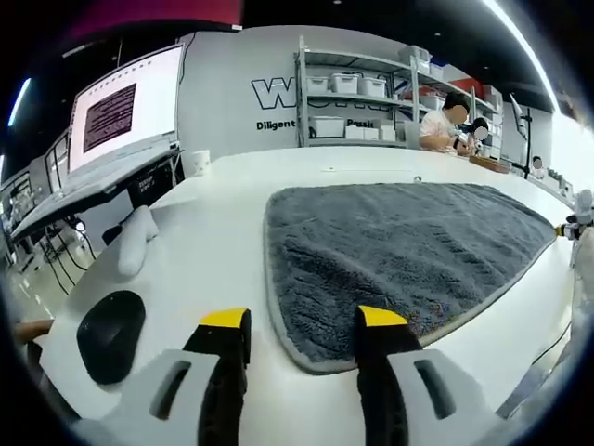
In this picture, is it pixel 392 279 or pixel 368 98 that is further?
pixel 368 98

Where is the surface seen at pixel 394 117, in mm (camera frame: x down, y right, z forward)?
(-1690, 1530, 2588)

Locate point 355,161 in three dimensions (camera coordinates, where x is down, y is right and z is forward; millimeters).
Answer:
(-216, 197, 655)

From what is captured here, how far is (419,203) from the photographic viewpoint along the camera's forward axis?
0.297 meters

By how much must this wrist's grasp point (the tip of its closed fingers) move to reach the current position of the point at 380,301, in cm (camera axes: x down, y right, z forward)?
(1.2, 6.5, 1.2)

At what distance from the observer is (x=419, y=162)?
2.249 ft

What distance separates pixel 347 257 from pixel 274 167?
48.2 centimetres

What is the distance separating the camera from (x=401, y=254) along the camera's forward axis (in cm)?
18.5

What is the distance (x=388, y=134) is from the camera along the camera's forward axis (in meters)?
2.366

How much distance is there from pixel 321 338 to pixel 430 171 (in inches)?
25.54

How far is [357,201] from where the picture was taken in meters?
0.311

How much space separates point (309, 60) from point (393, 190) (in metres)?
2.566

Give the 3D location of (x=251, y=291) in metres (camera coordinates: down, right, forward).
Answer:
(0.060, -0.042, 0.158)

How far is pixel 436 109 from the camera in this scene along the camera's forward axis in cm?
208.1

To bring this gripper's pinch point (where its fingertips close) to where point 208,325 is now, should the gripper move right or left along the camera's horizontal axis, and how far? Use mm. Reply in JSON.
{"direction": "left", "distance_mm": 44}

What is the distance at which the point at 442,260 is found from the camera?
0.167m

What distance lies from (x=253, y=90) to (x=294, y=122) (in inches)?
29.76

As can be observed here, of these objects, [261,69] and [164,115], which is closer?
[164,115]

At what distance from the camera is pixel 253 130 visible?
2486 mm

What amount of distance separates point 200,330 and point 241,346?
0.023 m

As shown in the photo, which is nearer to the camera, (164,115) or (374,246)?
(374,246)

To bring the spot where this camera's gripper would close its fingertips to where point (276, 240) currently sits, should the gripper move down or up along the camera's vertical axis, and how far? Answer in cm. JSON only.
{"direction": "up", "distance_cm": 3.0}

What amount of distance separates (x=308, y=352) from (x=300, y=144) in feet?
9.171

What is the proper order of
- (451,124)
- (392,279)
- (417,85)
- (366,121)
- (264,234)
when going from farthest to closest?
1. (366,121)
2. (417,85)
3. (451,124)
4. (264,234)
5. (392,279)

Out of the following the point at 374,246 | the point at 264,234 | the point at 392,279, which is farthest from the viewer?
the point at 264,234

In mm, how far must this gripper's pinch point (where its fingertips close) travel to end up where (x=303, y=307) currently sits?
20

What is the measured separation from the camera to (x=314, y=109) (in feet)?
8.090
